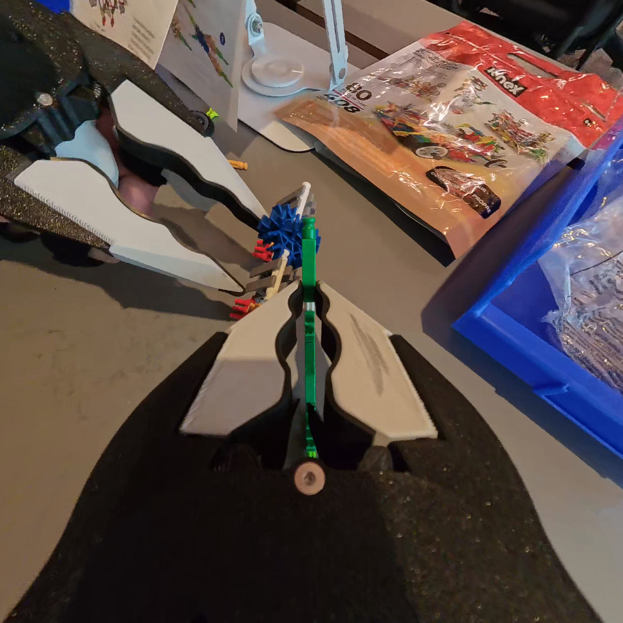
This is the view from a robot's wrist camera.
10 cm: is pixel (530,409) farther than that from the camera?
Yes.
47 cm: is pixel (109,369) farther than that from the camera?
No.
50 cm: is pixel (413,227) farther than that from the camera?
No.
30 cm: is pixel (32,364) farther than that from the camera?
No.
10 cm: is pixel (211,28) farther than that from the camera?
Yes.
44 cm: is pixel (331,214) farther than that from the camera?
No.
